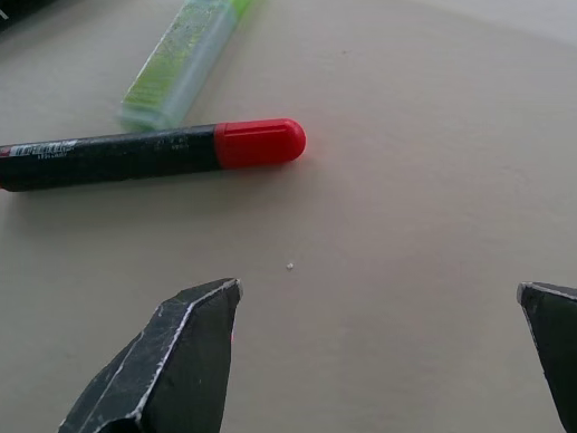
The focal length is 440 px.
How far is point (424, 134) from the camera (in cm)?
18.7
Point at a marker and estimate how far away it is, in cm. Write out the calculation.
Location: (140, 154)
Endpoints: (148, 132), (152, 177)
Span in the image = √((152 - 148)² + (177 - 132)²) = 45 px
Physical span ≈ 1.8 cm
Distance = focal length × physical span / span in the image = 440 × 1.8 / 45 = 17.6 cm
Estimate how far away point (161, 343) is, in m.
0.07
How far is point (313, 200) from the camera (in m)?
0.18
